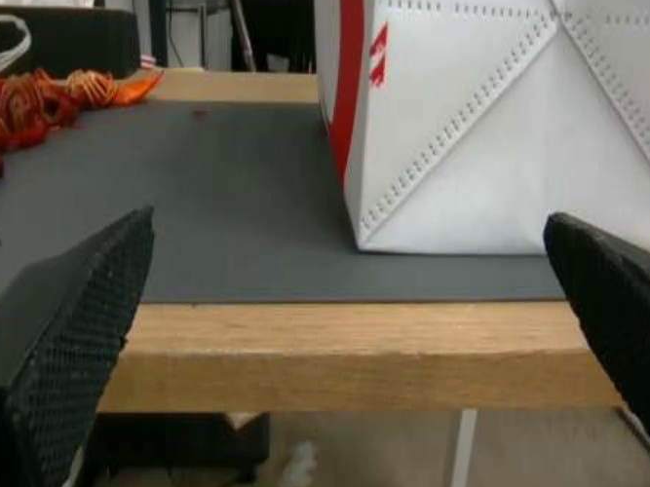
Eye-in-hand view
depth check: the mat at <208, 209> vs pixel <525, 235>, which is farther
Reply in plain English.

Farther: the mat at <208, 209>

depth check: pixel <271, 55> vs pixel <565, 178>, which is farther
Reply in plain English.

Farther: pixel <271, 55>

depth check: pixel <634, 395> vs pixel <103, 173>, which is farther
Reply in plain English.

Farther: pixel <103, 173>

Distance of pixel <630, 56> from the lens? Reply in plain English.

Roughly 230 millimeters from the viewpoint.

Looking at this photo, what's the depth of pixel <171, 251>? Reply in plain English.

The depth is 249 millimeters.

